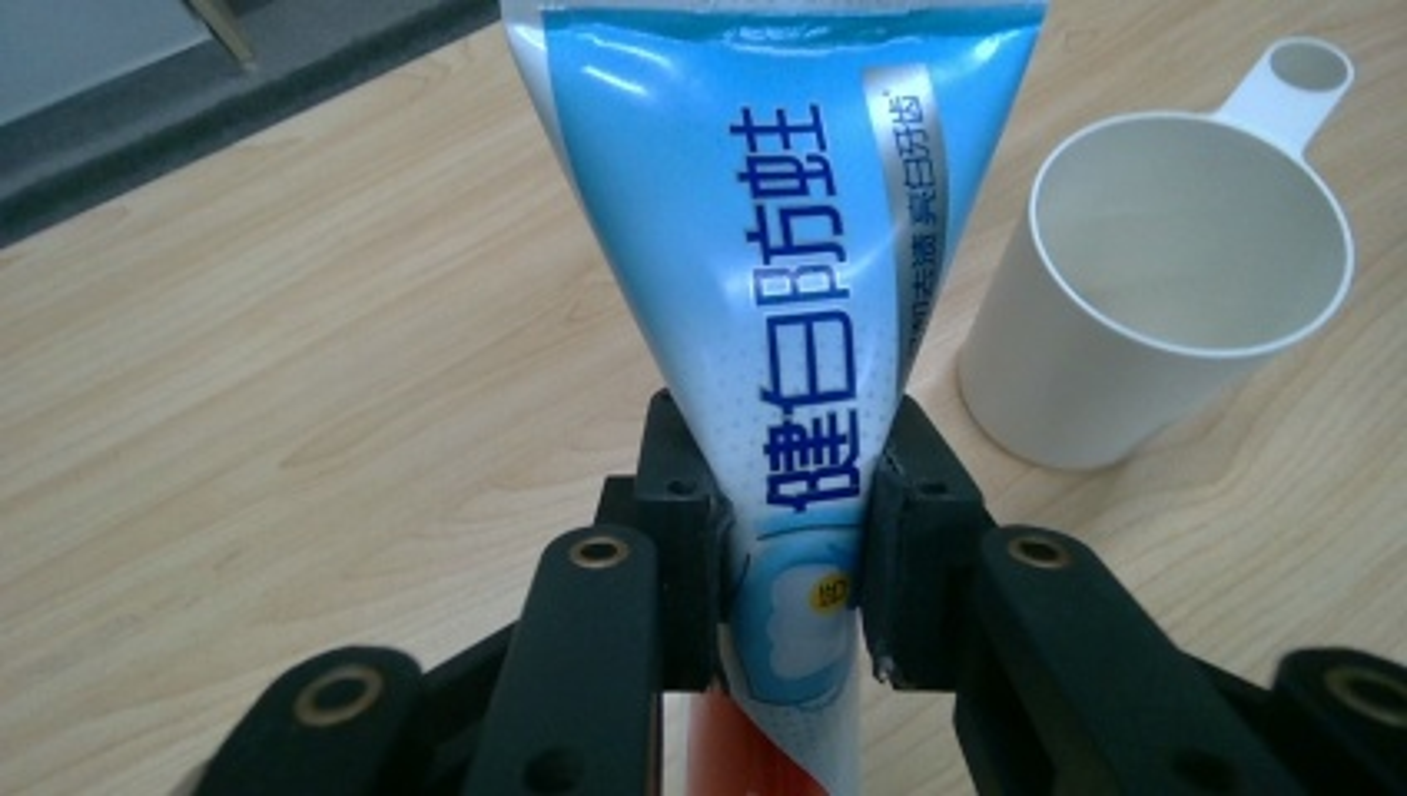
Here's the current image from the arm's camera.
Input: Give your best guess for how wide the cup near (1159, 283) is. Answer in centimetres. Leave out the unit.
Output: 7.6
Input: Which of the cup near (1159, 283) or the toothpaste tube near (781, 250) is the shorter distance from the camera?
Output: toothpaste tube
